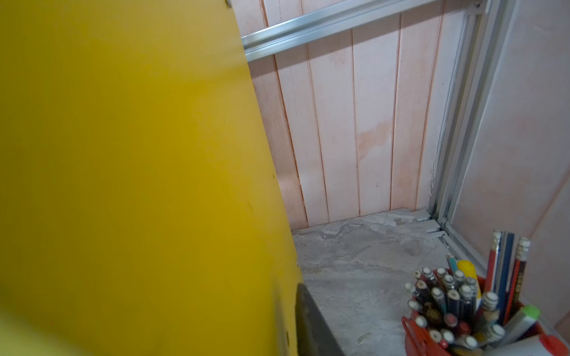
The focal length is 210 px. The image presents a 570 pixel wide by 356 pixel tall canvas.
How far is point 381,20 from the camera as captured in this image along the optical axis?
1.048ft

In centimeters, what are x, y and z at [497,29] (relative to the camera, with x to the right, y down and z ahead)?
(29.1, -19.1, 31.3)

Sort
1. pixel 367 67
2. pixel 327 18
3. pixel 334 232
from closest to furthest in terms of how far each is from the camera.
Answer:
pixel 327 18
pixel 367 67
pixel 334 232

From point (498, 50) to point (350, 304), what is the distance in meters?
0.419

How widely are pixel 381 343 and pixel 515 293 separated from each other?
0.565ft

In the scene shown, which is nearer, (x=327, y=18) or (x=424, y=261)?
(x=327, y=18)

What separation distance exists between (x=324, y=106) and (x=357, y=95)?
5.6 centimetres

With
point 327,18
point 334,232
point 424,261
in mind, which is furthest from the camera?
point 334,232

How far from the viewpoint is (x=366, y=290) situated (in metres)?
0.375

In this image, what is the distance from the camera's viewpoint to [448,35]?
334mm

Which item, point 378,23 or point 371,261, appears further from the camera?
point 371,261

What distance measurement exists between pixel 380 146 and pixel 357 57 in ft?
0.529

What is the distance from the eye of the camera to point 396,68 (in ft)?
1.142

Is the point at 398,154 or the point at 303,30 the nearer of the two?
the point at 303,30

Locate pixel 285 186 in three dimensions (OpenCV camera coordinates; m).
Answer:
(-0.002, 0.017, 0.451)

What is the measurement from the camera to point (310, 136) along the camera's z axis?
0.399 m

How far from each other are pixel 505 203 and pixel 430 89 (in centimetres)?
21.0

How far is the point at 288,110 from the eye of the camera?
1.221ft

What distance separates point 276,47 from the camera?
1.003 feet

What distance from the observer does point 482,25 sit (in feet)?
1.049

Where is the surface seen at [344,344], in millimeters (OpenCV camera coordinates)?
(89, 234, 322)

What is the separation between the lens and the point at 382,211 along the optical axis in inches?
19.77

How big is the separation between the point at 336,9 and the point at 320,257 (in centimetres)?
39.8
